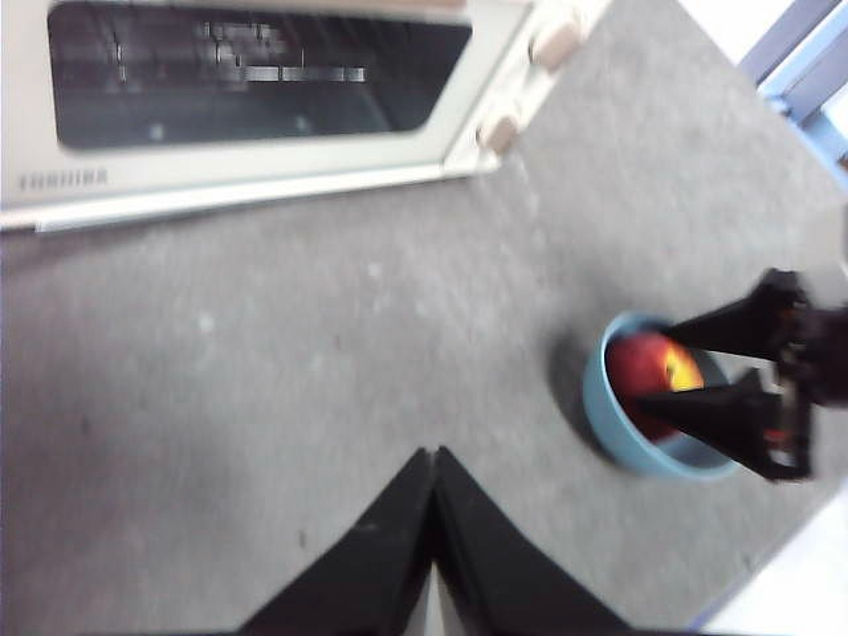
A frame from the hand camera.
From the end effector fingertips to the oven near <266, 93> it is 28 cm.
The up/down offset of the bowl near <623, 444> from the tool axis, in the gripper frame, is 15 cm down.
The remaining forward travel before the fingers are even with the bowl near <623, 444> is 24 cm.
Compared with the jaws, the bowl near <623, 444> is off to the right.
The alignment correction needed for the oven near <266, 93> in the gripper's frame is 9 cm left and 7 cm up.
